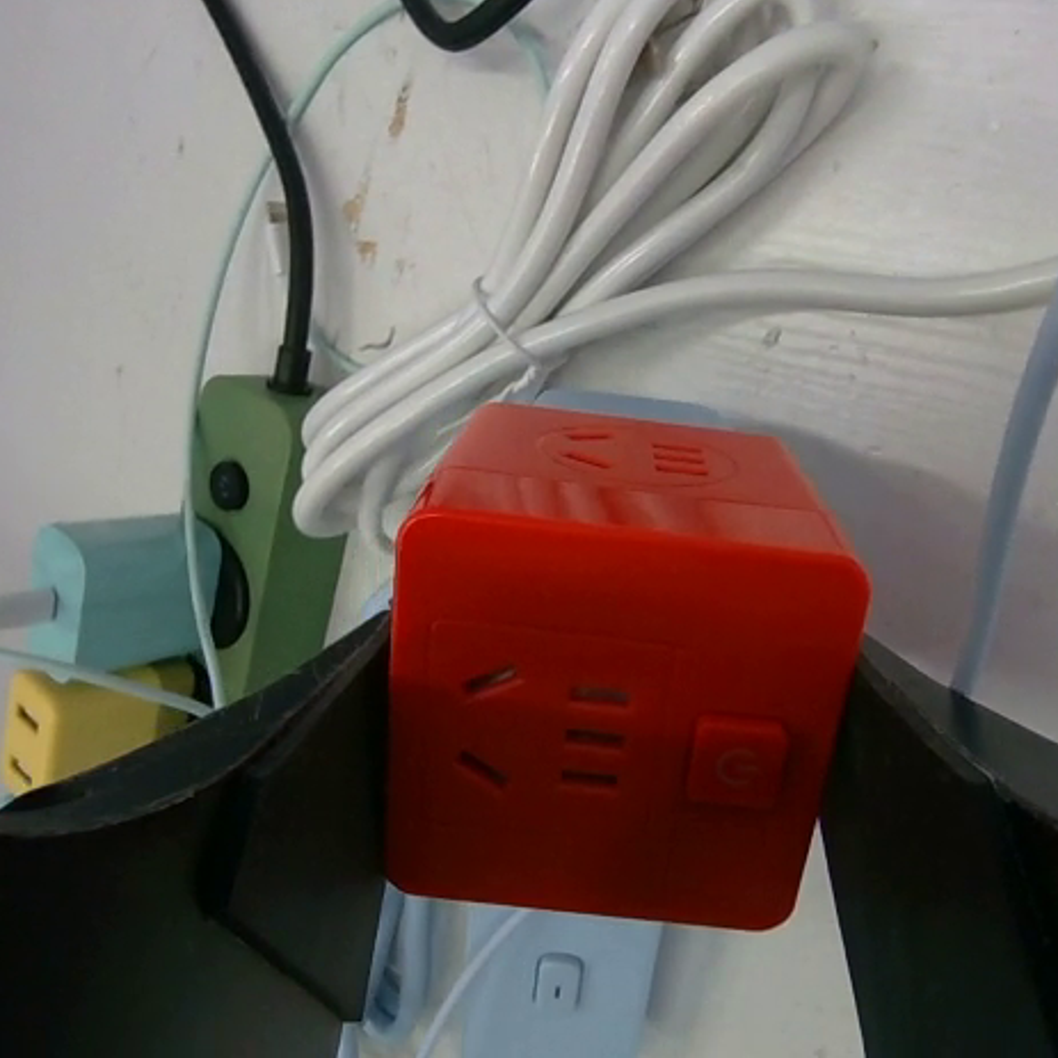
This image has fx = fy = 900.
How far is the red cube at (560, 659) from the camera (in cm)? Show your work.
Actual size ≈ 5.6 cm
Opposite edges: (394, 641), (844, 691)
Size in pixels = √((844 − 394)² + (691 − 641)²) = 453 px
Depth = focal length × actual size ÷ size in pixels = 900 × 5.6 ÷ 453 = 11.1 cm
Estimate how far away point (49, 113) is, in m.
0.358
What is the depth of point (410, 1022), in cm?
29.2
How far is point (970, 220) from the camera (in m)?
0.180
